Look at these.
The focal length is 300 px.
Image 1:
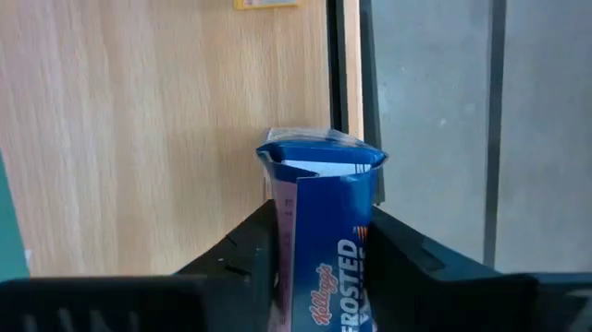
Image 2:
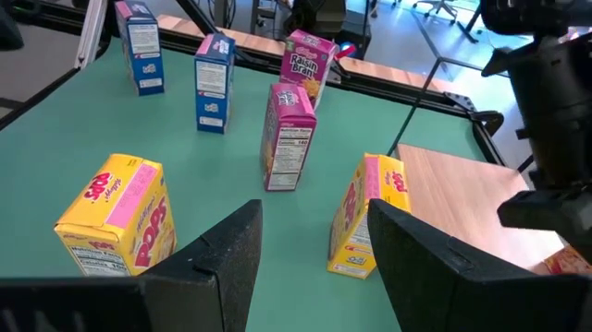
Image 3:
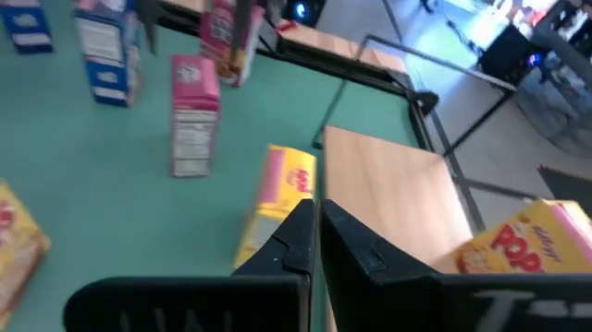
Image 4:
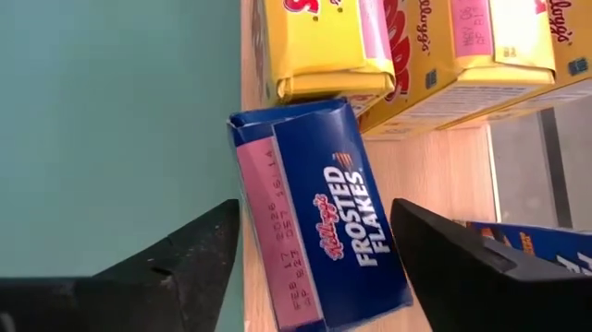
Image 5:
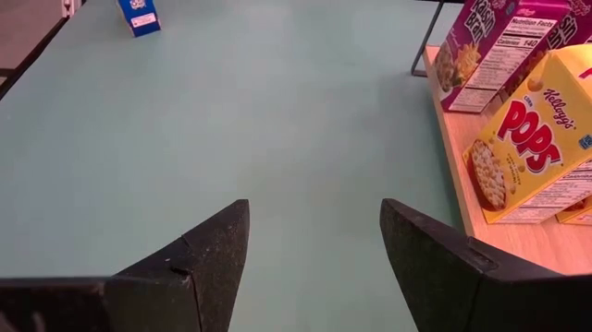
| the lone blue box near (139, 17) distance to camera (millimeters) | 428 |
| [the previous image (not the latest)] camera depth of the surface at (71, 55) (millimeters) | 240 |
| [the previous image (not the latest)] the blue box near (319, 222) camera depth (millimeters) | 86 |
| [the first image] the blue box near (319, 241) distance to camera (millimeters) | 76 |
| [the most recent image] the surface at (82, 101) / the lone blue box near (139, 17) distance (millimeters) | 152 |
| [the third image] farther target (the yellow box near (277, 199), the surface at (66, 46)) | surface at (66, 46) |
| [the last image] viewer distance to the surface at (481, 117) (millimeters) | 319 |
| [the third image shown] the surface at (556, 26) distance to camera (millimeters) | 3035 |
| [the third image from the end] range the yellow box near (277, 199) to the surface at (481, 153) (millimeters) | 2290 |
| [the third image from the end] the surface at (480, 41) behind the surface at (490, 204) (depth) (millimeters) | 1678 |
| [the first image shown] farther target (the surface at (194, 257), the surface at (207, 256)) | surface at (194, 257) |
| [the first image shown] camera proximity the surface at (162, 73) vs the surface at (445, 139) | surface at (162, 73) |
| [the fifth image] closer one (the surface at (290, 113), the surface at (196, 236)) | surface at (196, 236) |
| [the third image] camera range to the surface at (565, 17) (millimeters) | 2981 |
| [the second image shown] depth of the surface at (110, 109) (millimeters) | 453 |
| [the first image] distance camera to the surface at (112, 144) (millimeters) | 178 |
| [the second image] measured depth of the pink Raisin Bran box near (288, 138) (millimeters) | 334 |
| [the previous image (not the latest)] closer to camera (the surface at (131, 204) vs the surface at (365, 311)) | surface at (365, 311) |
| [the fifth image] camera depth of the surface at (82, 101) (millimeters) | 370 |
